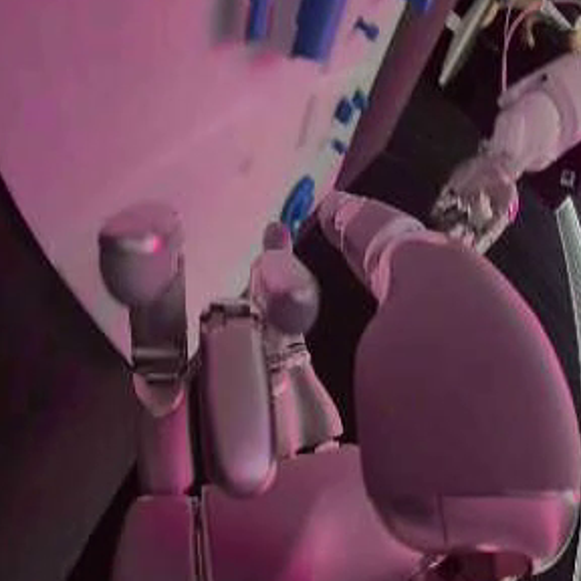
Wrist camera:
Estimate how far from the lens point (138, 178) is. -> 123 mm.
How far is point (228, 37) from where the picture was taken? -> 115 mm.
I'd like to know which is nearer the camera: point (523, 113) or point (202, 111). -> Point (202, 111).
